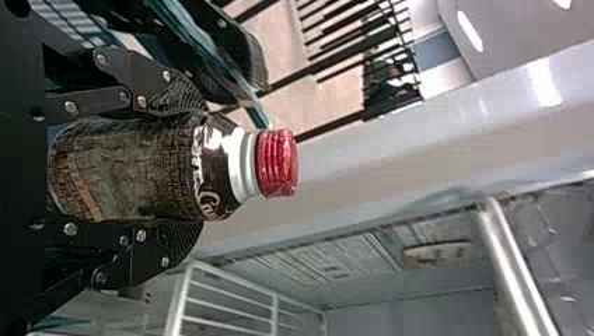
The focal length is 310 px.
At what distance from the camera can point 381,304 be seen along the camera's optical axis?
51.3 centimetres

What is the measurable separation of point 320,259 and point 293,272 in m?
0.054

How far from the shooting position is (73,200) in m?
0.144

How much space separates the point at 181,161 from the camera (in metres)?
0.131

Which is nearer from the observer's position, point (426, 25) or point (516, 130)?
point (516, 130)

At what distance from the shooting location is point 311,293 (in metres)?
0.468

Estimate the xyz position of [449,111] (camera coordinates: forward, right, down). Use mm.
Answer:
(200, 97, -37)

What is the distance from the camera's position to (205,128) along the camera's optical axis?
0.136 m

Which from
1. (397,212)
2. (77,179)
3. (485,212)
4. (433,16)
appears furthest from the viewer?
(433,16)

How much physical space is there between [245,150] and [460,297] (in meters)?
0.475

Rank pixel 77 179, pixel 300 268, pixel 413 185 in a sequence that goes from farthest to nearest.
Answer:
1. pixel 300 268
2. pixel 413 185
3. pixel 77 179

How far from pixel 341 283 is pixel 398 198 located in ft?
0.766

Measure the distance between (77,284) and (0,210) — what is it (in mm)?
39

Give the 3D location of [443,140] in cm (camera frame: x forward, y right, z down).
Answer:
(19.7, 9.2, -1.7)

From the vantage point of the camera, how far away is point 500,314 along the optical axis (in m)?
0.426

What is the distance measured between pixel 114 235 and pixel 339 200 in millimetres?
169

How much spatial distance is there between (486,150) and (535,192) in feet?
0.200

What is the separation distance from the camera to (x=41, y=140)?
0.265 ft

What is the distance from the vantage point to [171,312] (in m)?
0.286

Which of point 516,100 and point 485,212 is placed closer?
point 516,100

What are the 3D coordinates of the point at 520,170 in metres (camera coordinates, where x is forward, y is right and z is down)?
(0.213, 0.154, 0.002)

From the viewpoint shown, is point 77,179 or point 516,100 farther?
point 516,100

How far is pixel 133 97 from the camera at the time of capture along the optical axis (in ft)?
0.397
